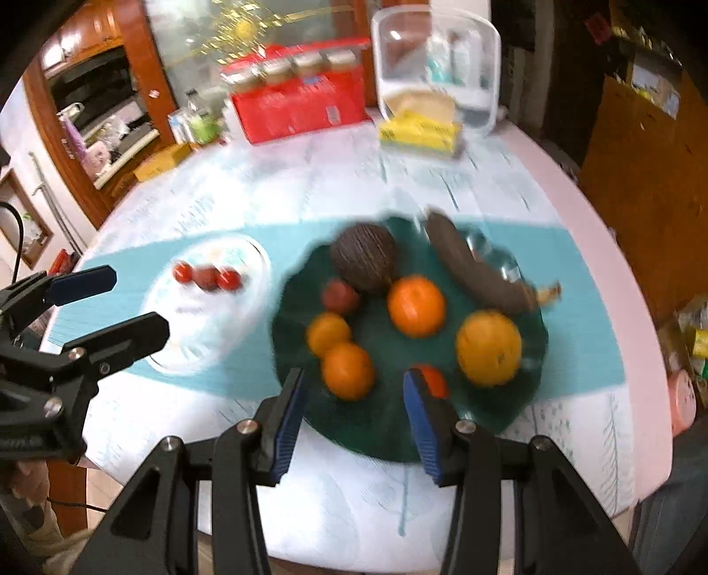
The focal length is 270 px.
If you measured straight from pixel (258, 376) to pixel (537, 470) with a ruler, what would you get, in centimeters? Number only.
22.2
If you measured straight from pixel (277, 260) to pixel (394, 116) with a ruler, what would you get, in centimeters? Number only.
33.6
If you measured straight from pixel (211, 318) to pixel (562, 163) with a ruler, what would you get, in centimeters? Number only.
266.0
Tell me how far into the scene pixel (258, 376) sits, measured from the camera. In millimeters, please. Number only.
226
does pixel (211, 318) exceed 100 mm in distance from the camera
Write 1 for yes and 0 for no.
1
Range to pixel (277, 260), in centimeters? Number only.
30.2
